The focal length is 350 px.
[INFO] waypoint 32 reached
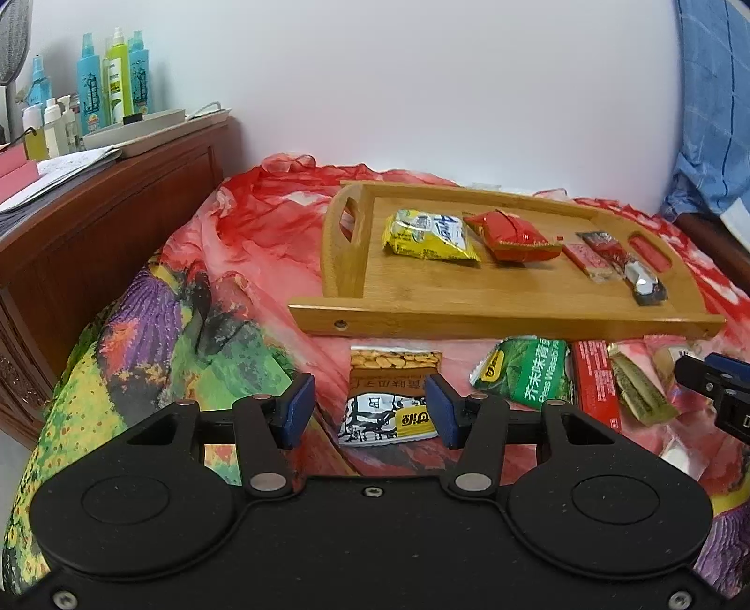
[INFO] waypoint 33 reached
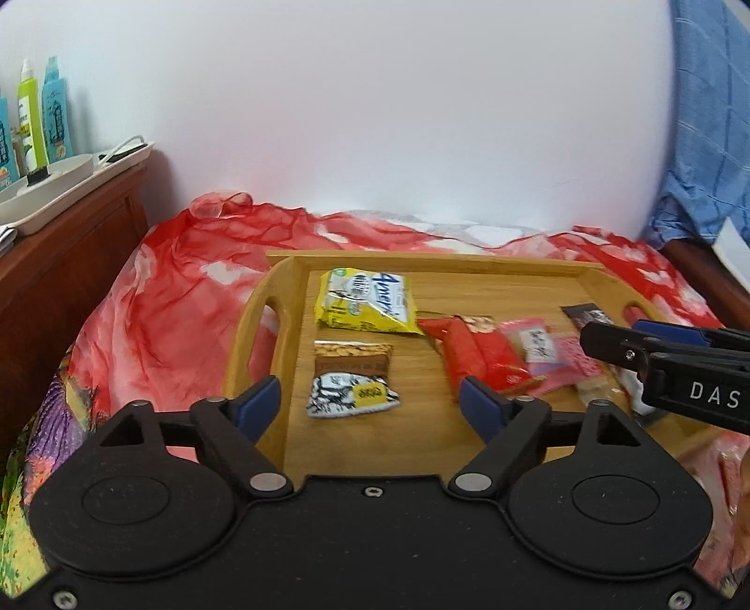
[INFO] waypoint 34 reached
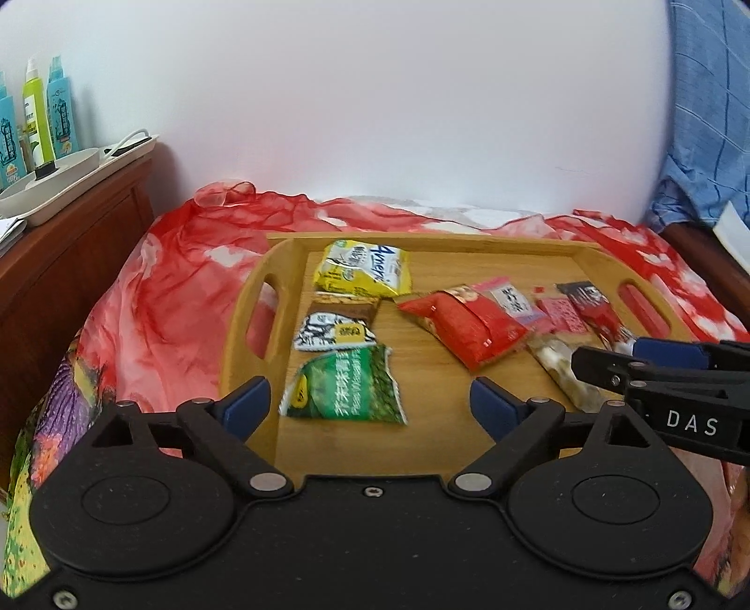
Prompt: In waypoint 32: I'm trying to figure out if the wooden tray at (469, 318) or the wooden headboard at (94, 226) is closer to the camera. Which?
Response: wooden tray

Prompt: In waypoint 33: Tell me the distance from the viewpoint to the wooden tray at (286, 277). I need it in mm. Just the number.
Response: 294

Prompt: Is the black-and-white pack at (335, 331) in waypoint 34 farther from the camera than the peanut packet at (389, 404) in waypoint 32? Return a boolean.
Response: true

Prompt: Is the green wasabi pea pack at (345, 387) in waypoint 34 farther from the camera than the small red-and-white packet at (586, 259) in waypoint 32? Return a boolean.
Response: false

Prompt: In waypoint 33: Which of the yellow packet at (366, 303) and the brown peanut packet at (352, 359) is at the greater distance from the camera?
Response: yellow packet

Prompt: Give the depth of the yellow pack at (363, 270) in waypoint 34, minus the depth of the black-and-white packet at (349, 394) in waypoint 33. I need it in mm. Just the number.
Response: 82

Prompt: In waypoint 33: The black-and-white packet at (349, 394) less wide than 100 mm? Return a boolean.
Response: true

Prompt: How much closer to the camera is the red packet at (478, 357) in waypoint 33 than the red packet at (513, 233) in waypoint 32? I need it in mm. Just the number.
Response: 63

